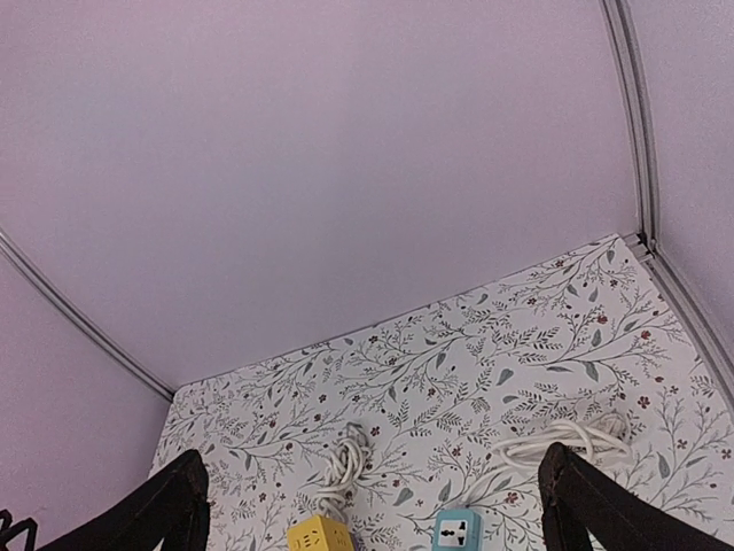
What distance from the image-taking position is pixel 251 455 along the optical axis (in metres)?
0.666

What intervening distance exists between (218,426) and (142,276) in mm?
358

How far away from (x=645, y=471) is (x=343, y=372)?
1.732ft

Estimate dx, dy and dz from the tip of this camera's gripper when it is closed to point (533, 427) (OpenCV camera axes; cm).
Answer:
(21.8, 15.2, 37.0)

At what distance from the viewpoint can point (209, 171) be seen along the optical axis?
1.816ft

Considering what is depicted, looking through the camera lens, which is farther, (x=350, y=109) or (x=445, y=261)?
(x=445, y=261)

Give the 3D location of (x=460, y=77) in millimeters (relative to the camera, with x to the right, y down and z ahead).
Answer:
(119, -254, 457)

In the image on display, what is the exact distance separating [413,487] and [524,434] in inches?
6.62

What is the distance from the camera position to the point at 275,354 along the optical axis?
2.739 ft

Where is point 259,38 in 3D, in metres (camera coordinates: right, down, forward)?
(-0.140, -0.300, 0.427)

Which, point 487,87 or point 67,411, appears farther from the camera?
point 67,411

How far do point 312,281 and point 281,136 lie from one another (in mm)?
274

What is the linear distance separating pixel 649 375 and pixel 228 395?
0.814 meters

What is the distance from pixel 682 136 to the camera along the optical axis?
14.66 inches

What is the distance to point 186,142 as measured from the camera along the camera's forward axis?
0.523 metres

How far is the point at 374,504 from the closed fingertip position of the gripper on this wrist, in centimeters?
48.5

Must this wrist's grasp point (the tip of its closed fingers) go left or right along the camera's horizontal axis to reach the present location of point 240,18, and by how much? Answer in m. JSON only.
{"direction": "left", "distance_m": 0.165}

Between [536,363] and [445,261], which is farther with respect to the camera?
[445,261]

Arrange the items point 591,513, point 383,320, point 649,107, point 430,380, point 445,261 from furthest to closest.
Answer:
point 383,320 → point 445,261 → point 430,380 → point 649,107 → point 591,513

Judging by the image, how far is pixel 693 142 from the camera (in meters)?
0.354

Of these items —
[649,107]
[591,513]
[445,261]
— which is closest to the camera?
[591,513]

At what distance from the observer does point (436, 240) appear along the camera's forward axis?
0.631m

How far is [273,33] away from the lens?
424mm

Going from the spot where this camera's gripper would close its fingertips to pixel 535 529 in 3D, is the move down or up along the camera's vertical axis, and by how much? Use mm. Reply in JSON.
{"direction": "down", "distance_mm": 249}

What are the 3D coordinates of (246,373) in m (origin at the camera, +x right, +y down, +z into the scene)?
(-0.282, 0.230, 0.852)

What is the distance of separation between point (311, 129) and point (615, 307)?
51.9cm

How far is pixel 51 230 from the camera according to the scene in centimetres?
62.3
